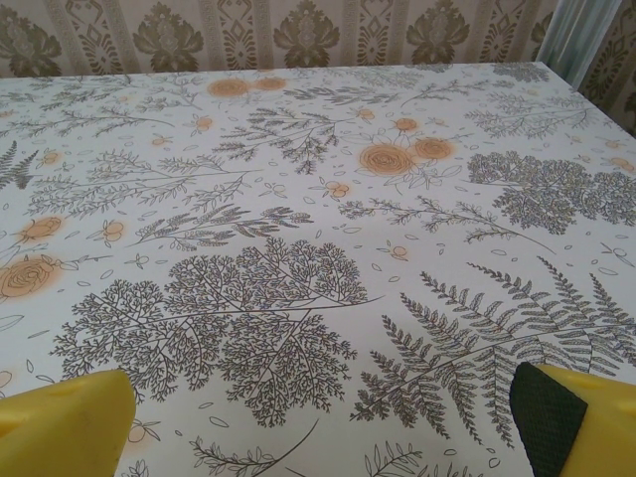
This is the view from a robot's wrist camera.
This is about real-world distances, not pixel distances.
Going straight from the point at (374,328) to the point at (483,341) covers 0.054 m.
When the point at (298,334) and the point at (70,158) are compared by camera distance, the farther is the point at (70,158).
Depth-wise, of the point at (92,122) and the point at (552,299), the nearer is the point at (552,299).
A straight line from the point at (298,334) to the point at (552,299) would be 0.137 m long.
As the crow flies, the point at (590,334) to the point at (92,122) is 0.386 m.
The distance from the camera to the point at (374,328) is 0.194 m.
From the lens, the point at (483,341) is about 0.190 m away.
